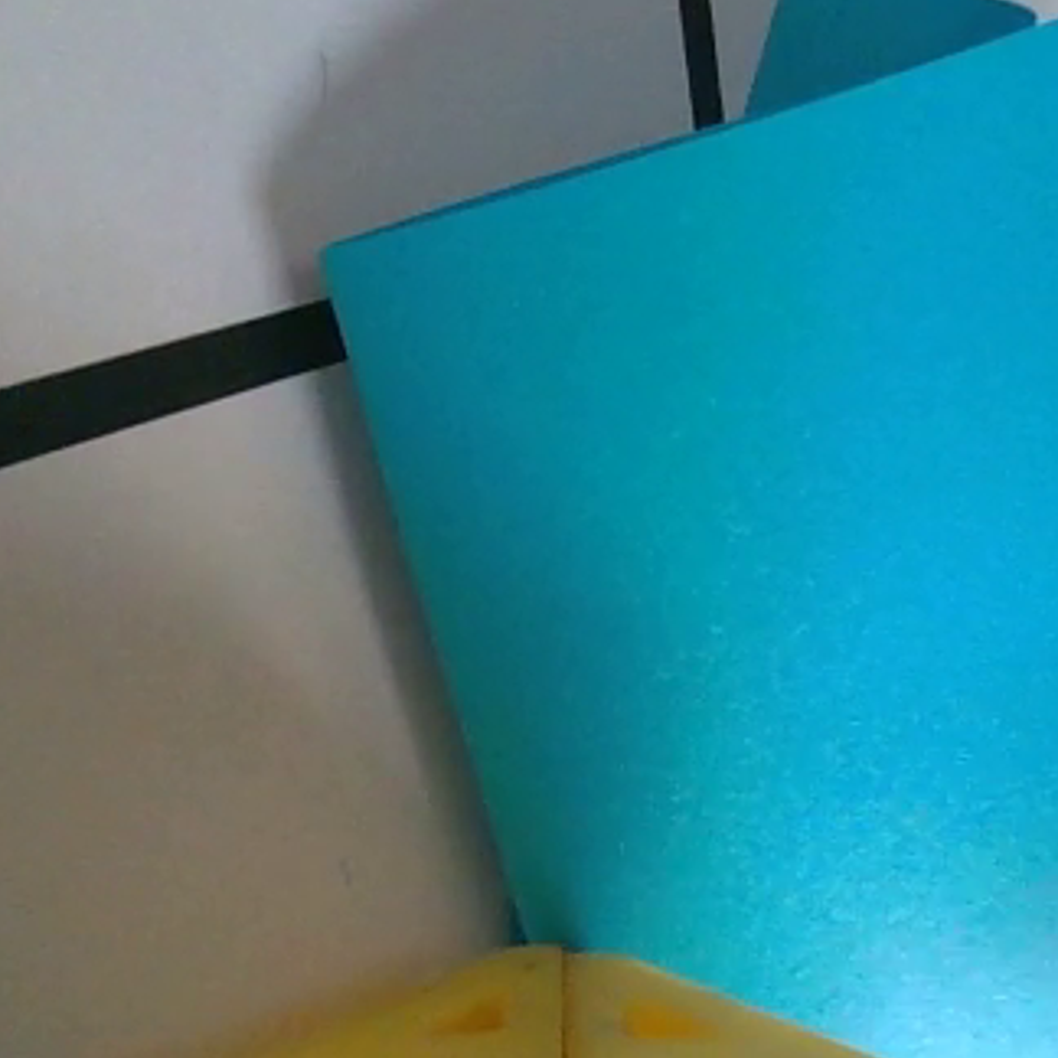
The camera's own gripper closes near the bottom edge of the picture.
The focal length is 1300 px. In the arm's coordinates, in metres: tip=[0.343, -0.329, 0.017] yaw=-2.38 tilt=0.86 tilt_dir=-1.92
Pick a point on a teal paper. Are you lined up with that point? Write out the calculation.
Teal paper: at (866, 452)
Where the gripper would land, going straight down: (493, 994)
Gap right in the image: about 0.020 m
Gap up in the image: about 0.041 m
Image right, in the arm's axes = (cos(yaw), sin(yaw)) = (cos(-2.38), sin(-2.38)) = (-0.724, -0.690)
Image up, in the arm's axes = (-sin(yaw), cos(yaw)) = (0.690, -0.724)
Move = gap right * image right + gap up * image up = 0.020 * (-0.724, -0.690) + 0.041 * (0.690, -0.724) = (0.014, -0.043) m
Target = tip + move = (0.343, -0.329) + (0.014, -0.043) = (0.357, -0.372) m
Distance to move = sqrt(0.014^2 + (-0.043)^2) = 0.045 m
Lined up (within 0.02 m)? 0.045 >= 0.02, so no
